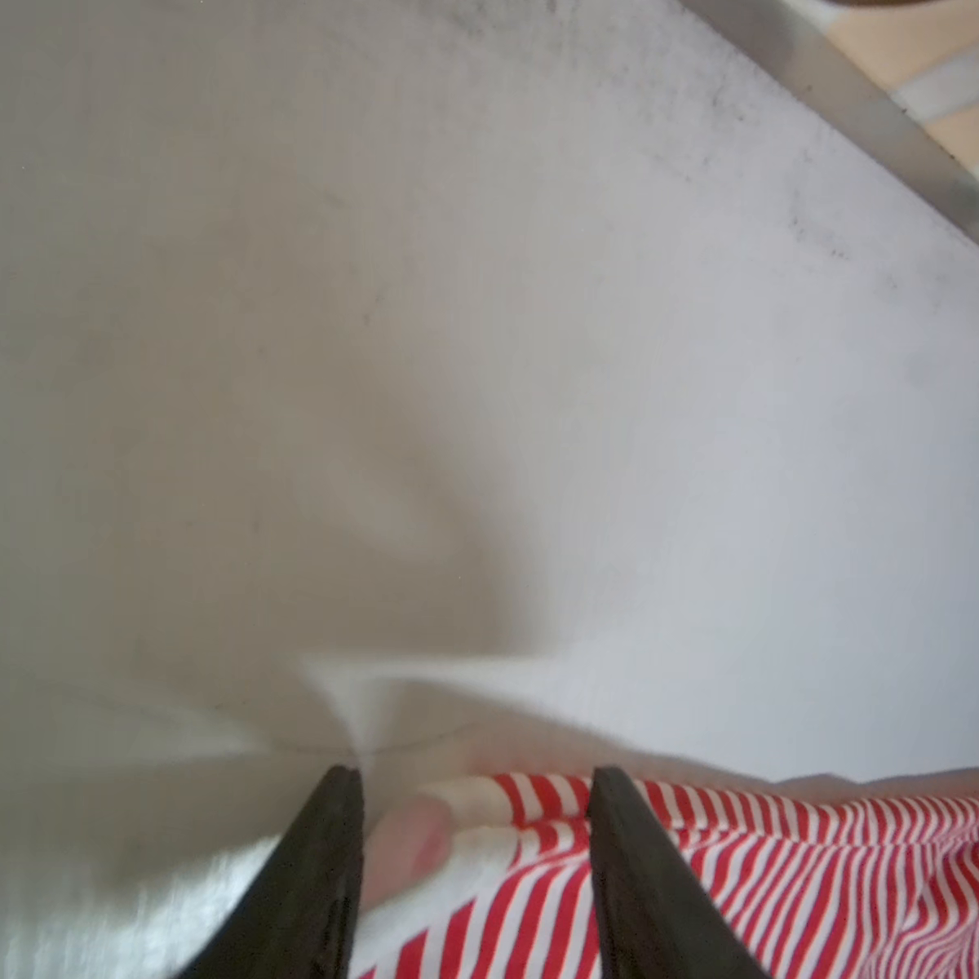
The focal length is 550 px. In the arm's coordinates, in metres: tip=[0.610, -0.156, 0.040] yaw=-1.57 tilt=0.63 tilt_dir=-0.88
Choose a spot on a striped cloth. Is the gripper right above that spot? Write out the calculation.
Striped cloth: at (890, 888)
Spot straight below the gripper: (431, 755)
Gap right in the image ≈ 0.180 m
Gap up in the image ≈ -0.094 m
Image right, in the arm's axes = (cos(yaw), sin(yaw)) = (cos(-1.57), sin(-1.57)) = (0.001, -1.000)
Image up, in the arm's axes = (-sin(yaw), cos(yaw)) = (1.000, 0.001)
Move = gap right × image right + gap up × image up = 0.180 × (0.001, -1.000) + (-0.094) × (1.000, 0.001) = (-0.094, -0.180) m
Goal = tip + move = (0.610, -0.156) + (-0.094, -0.180) = (0.516, -0.336) m
Distance to move = √((-0.094)² + (-0.180)²) = 0.203 m
Lined up (within 0.02 m)? 0.203 ≥ 0.02, so no
